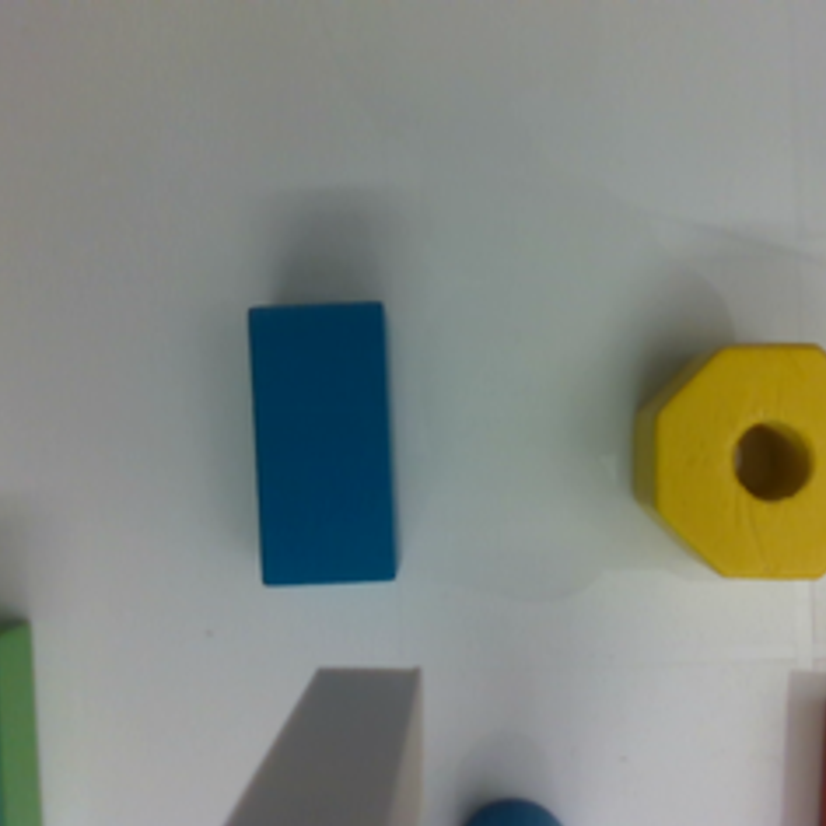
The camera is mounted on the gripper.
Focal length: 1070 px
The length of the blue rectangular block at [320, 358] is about 59 millimetres.
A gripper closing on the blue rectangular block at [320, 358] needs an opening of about 28 millimetres.
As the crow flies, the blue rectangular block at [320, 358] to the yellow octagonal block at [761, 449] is 103 millimetres.
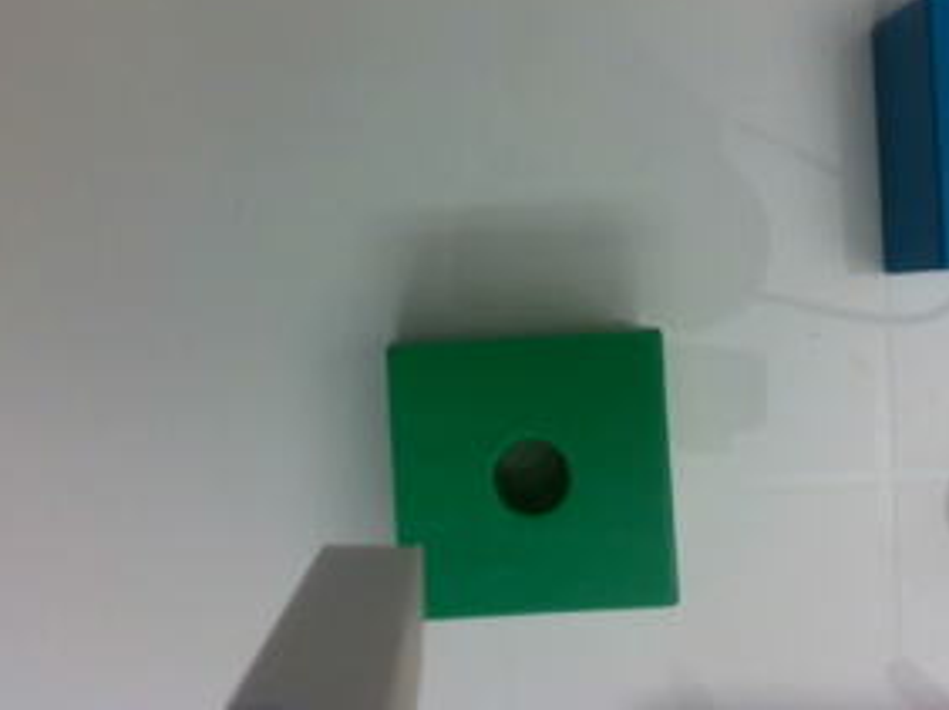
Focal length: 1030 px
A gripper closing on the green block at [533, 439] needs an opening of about 58 millimetres.
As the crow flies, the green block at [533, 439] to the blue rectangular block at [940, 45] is 122 millimetres.
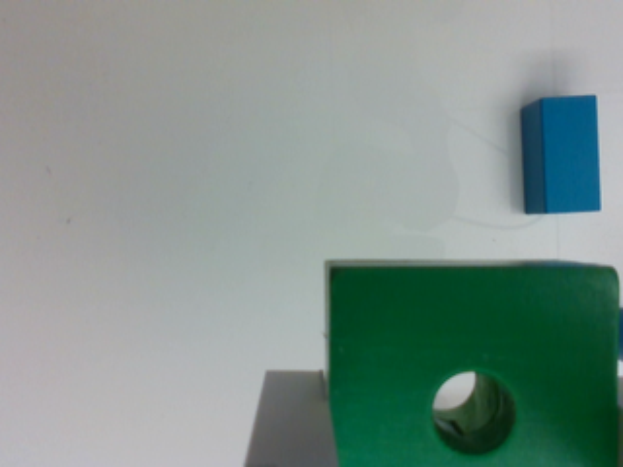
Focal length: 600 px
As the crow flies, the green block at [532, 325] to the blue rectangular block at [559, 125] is 221 millimetres.
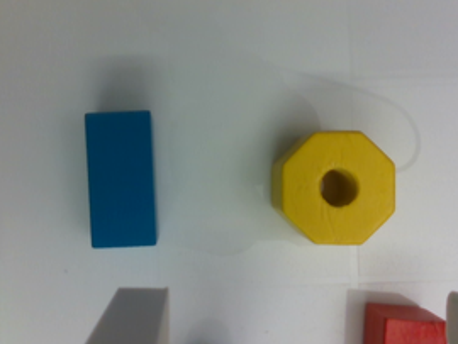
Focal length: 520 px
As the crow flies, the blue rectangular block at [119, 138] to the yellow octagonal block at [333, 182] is 103 millimetres.
